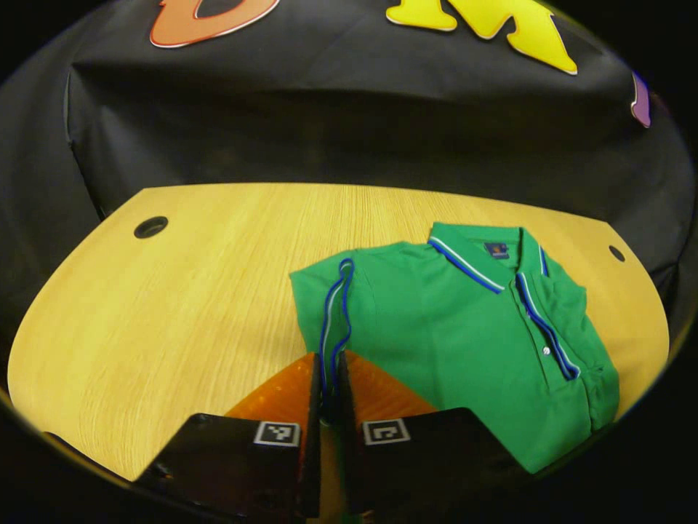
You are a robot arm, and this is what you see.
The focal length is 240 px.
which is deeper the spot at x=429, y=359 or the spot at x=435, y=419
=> spot at x=429, y=359
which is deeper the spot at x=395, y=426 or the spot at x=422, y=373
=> spot at x=422, y=373
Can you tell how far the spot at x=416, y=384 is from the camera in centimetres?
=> 13.2
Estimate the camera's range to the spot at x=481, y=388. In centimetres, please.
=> 12.8
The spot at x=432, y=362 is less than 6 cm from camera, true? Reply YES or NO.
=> NO
